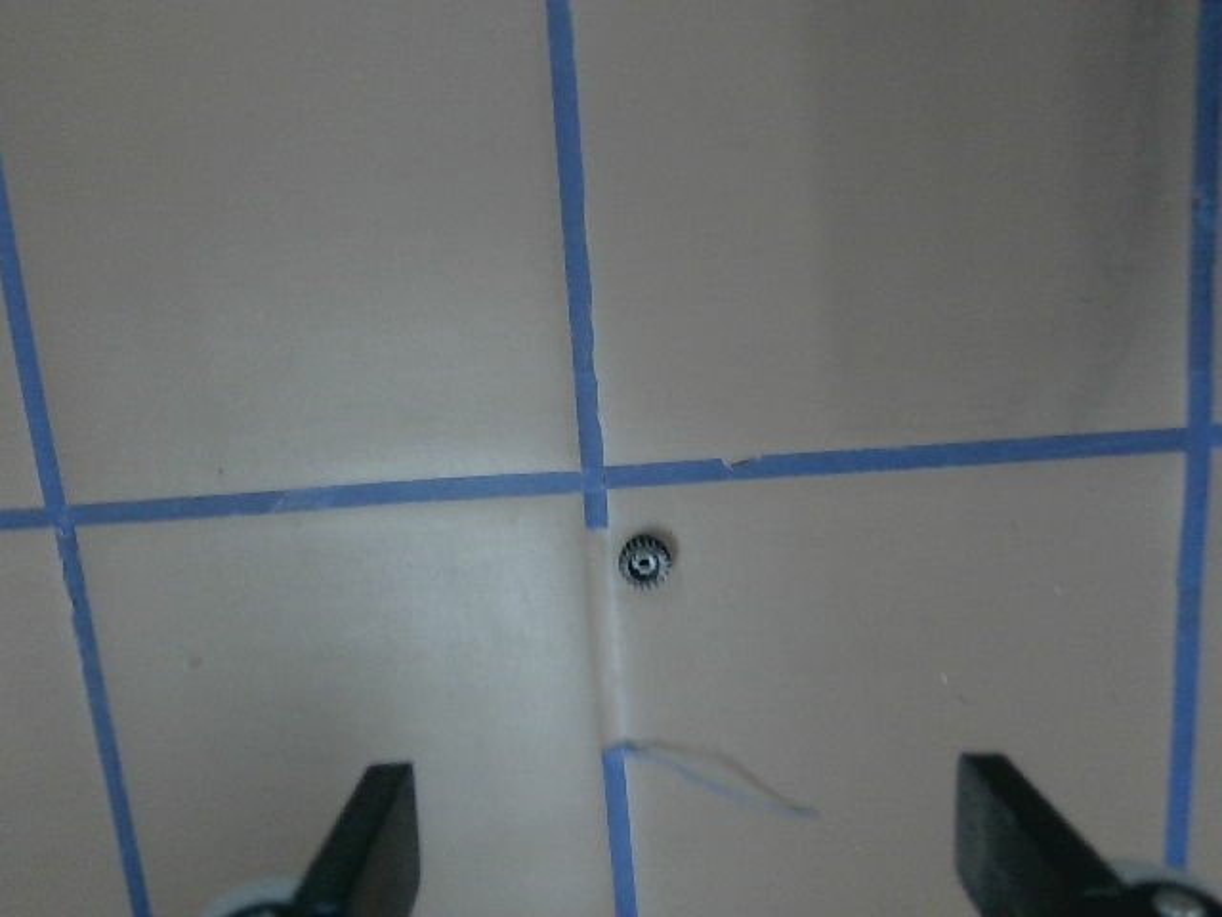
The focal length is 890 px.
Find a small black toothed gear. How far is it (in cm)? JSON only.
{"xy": [646, 562], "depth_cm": 37.8}
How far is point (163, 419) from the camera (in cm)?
38.5
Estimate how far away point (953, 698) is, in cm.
38.4
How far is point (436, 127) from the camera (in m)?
0.353
